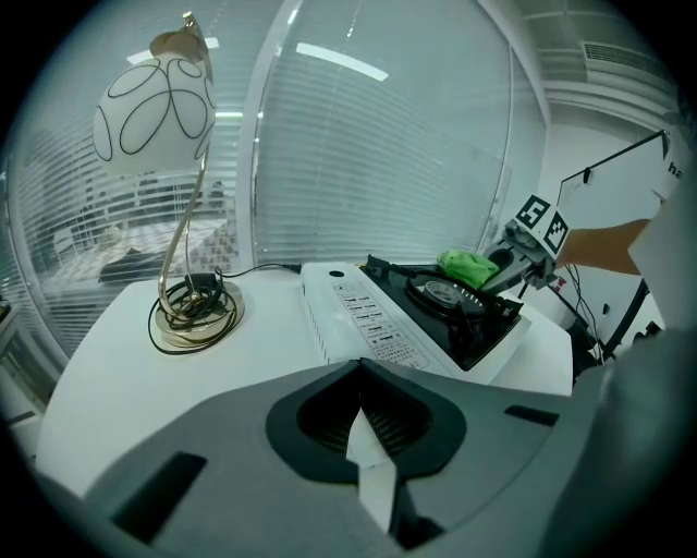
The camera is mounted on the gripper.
Compare the depth of pixel [376, 262] and pixel [394, 153]; which is closer to the camera?

Pixel [376, 262]

How far away does pixel [330, 192] sit from the point where this was shot?

Around 15.6 inches

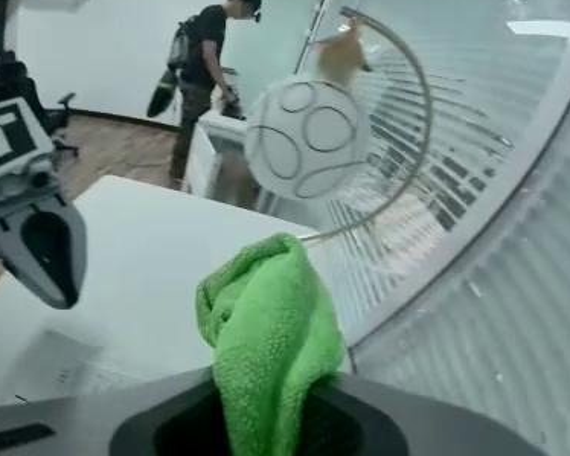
Compare the depth of pixel [229, 98] and pixel [110, 116]; which is closer to the camera?

Pixel [229, 98]

How far away does pixel [80, 263] sit from the point where this was shot?

Around 6.6 inches

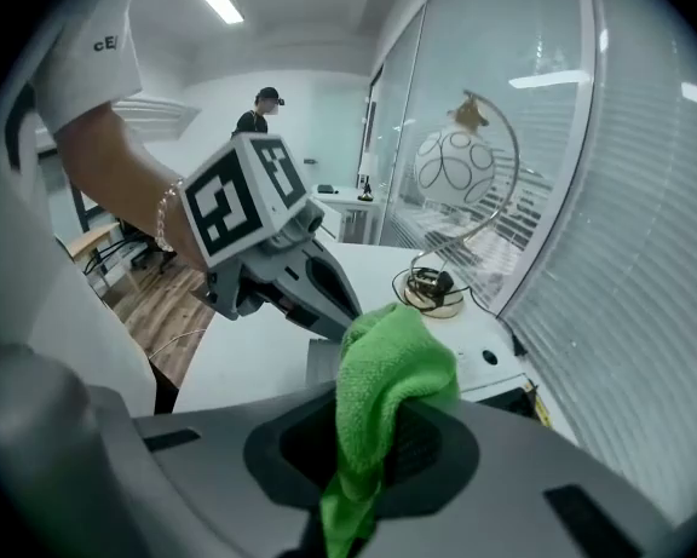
Compare the depth of pixel [396, 151] and pixel [268, 277]; which is closer to the camera?

Pixel [268, 277]

How far away does pixel [458, 229] sit from the point where this was shot?

Around 21.7 inches

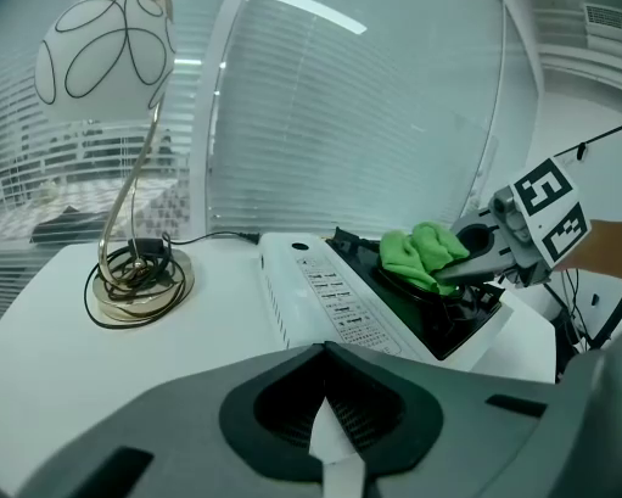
Compare the depth of pixel [427, 380] and pixel [242, 119]; which is closer to the camera?

Pixel [427, 380]

How far away does pixel [424, 203] sit from the point where this was shot?

Around 24.9 inches

